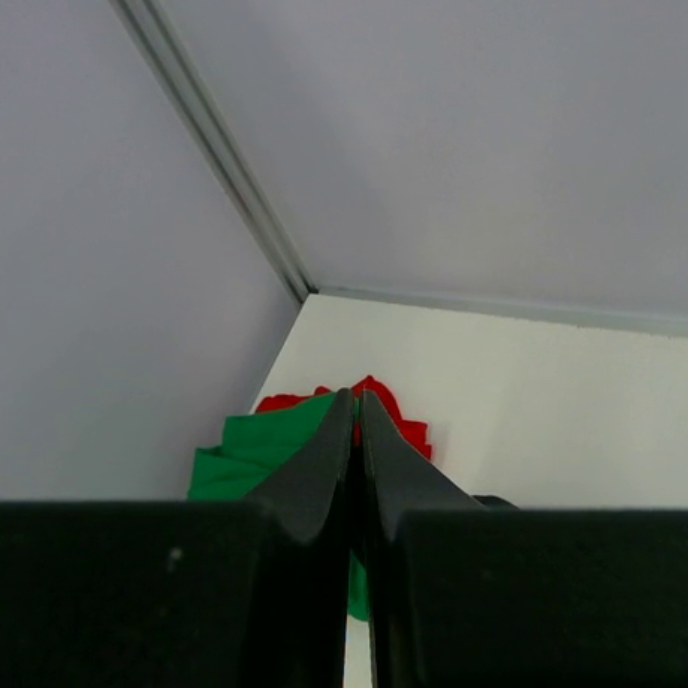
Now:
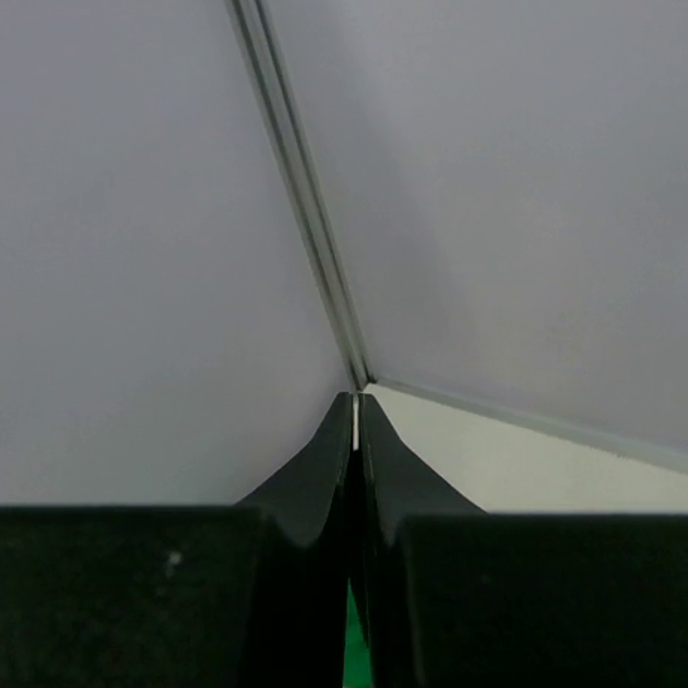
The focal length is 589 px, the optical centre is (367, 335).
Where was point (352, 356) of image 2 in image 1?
[286, 271]
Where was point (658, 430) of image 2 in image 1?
[618, 291]
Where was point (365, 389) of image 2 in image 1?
[306, 301]
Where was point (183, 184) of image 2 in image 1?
[16, 90]
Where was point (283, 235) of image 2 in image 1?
[170, 141]
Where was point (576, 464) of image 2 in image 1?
[536, 343]
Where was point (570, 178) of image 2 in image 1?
[467, 5]
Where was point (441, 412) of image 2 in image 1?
[390, 312]
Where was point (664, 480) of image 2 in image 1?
[630, 345]
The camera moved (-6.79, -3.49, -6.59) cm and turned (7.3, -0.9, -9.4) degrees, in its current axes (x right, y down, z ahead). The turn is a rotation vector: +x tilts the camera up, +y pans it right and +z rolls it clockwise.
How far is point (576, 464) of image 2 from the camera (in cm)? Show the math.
Same point in image 1: (536, 343)
Lens distortion: small
Without the rotation = (536, 343) rotated by (-7.3, 0.9, 9.4) degrees = (538, 447)
Parallax in x = 538 - 576 = -38 px
Pixels from centre = 538 - 367 = 171 px
Depth = (focal length * move right - pixels from centre * move ahead) / parallax = (589 * (-6.79) - 171 * (-6.59)) / (-38) = (-3999.31 - (-1126.89)) / (-38) = -2872.42 / (-38) = 75.6 cm
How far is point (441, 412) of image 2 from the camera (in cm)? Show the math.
Same point in image 1: (390, 312)
Lens distortion: small
Without the rotation = (390, 312) rotated by (-7.3, 0.9, 9.4) degrees = (397, 392)
Parallax in x = 397 - 441 = -44 px
Pixels from centre = 397 - 367 = 30 px
Depth = (focal length * move right - pixels from centre * move ahead) / parallax = (589 * (-6.79) - 30 * (-6.59)) / (-44) = (-3999.31 - (-197.7)) / (-44) = -3801.61 / (-44) = 86.4 cm
